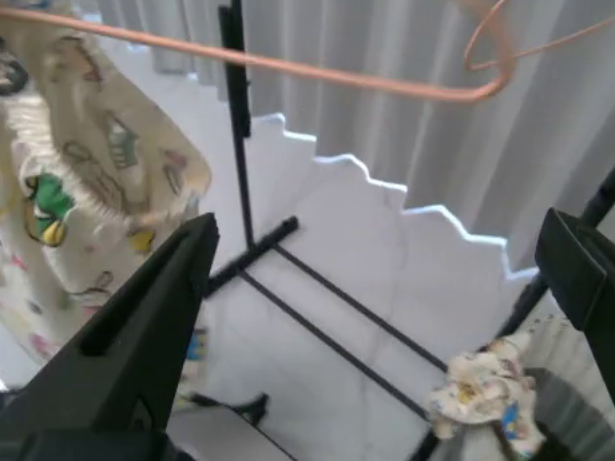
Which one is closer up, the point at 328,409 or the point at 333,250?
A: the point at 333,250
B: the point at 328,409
B: the point at 328,409
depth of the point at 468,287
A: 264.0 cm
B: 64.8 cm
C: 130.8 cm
C: 130.8 cm
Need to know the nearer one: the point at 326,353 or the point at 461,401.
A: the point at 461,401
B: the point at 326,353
A: the point at 461,401
